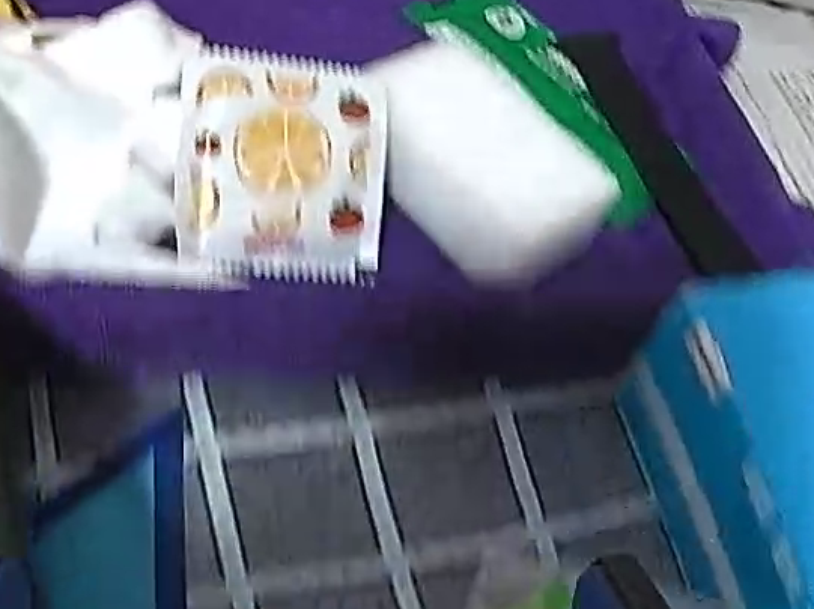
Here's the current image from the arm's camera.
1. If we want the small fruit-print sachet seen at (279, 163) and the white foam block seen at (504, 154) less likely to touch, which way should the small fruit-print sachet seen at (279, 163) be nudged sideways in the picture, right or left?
left
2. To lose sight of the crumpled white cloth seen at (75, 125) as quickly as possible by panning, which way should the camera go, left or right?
right
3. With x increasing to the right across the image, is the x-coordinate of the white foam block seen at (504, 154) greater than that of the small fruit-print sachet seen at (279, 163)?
yes
